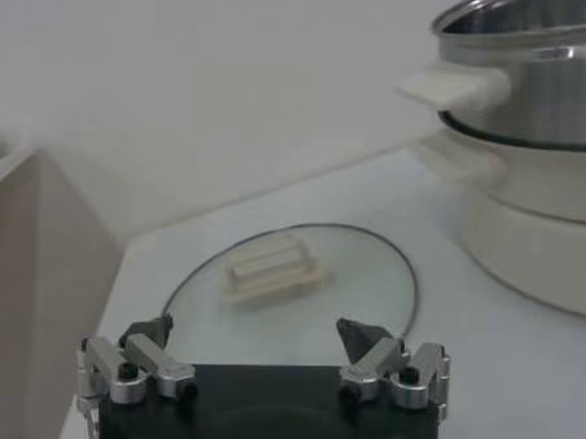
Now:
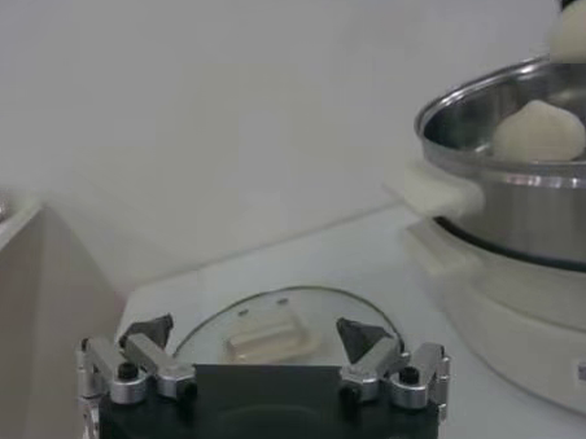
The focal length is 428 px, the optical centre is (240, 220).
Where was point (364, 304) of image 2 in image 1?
[376, 238]
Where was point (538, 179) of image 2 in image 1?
[572, 50]
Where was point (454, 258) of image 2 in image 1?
[472, 161]
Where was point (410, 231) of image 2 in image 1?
[426, 143]
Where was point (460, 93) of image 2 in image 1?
[477, 0]
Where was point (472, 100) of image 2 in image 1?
[489, 7]
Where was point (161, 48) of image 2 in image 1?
out of view
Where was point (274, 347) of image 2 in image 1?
[279, 275]
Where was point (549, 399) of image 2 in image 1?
[567, 311]
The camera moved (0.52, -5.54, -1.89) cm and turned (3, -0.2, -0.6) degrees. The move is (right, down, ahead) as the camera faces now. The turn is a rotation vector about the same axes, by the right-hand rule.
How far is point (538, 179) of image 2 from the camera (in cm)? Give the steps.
Match in image 1: (572, 50)
Lens distortion: small
With the camera's turn undone = (572, 50) rotated by (-3, 0.2, 0.6) degrees = (570, 78)
Parallax in y = 78 − 179 = -101 px
Pixels from centre = 78 − 220 = -142 px
Depth = (focal length × move down − pixels from centre × move ahead) ÷ parallax = (428 × (-5.54) − (-142) × (-1.89)) ÷ (-101) = (-2371.12 − 268.38) ÷ (-101) = -2639.5 ÷ (-101) = 26.1 cm
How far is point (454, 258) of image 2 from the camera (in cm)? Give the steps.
Match in image 1: (472, 161)
Lens distortion: small
With the camera's turn undone = (472, 161) rotated by (-3, 0.2, 0.6) degrees = (473, 186)
Parallax in y = 186 − 258 = -72 px
Pixels from centre = 186 − 220 = -34 px
Depth = (focal length × move down − pixels from centre × move ahead) ÷ parallax = (428 × (-5.54) − (-34) × (-1.89)) ÷ (-72) = (-2371.12 − 64.26) ÷ (-72) = -2435.38 ÷ (-72) = 33.8 cm
